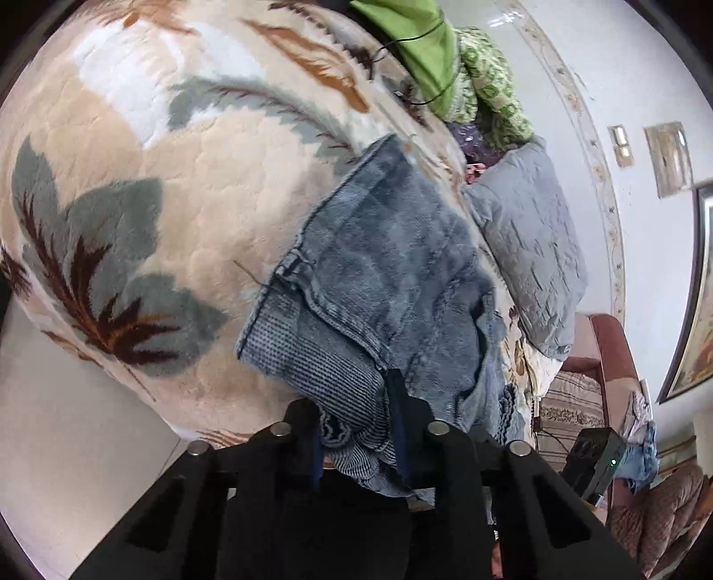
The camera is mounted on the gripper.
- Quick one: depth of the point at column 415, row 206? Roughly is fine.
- The point at column 415, row 206 appears at a camera distance of 138 mm.
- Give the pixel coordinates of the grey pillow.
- column 530, row 254
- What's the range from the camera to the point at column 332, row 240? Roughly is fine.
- The camera sees the point at column 332, row 240 at a depth of 109 mm.
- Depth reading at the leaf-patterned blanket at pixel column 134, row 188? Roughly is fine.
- The range from the camera to the leaf-patterned blanket at pixel column 134, row 188 is 72 mm.
